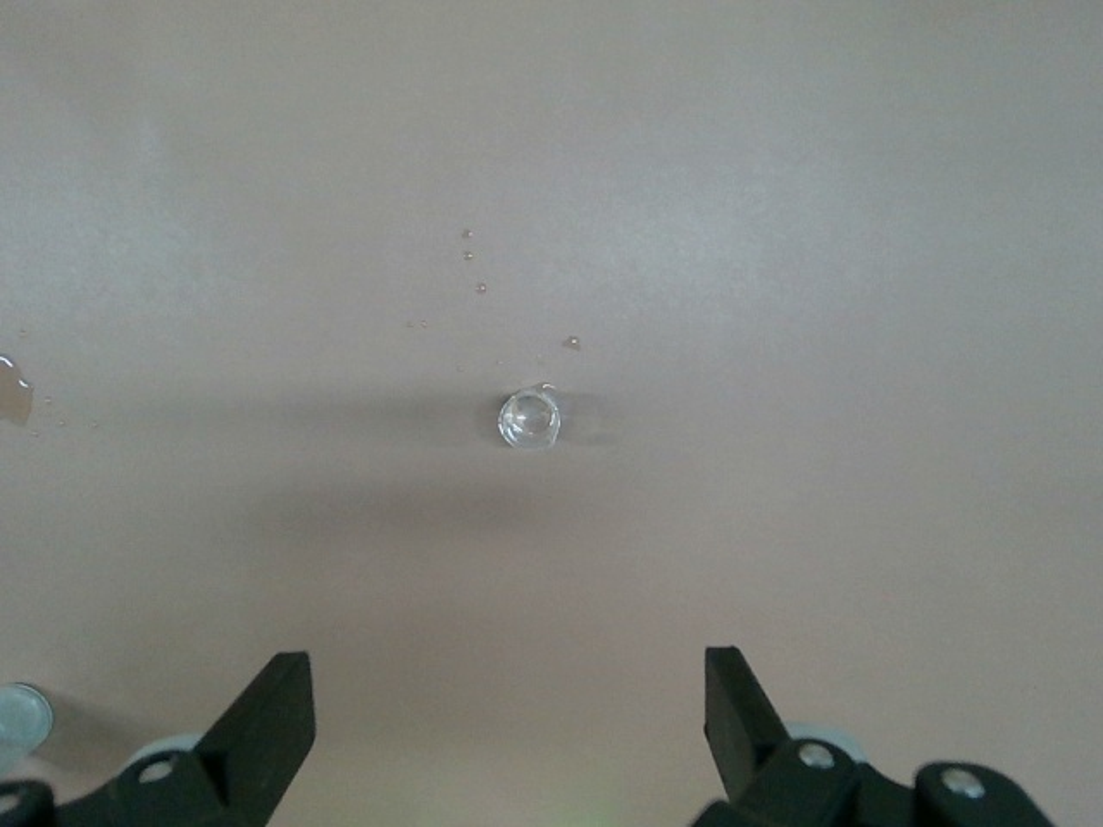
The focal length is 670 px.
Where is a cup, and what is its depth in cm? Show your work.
Location: (529, 419)
Endpoints: (498, 418), (560, 418)
Size in the image = 560 − 498 = 62 px
Physical size ≈ 5.7 cm
Distance = focal length × physical size / size in the image = 670 × 5.7 / 62 = 61.6 cm
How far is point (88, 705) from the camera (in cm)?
67.6
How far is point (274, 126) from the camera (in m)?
0.58
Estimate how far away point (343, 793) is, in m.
0.69
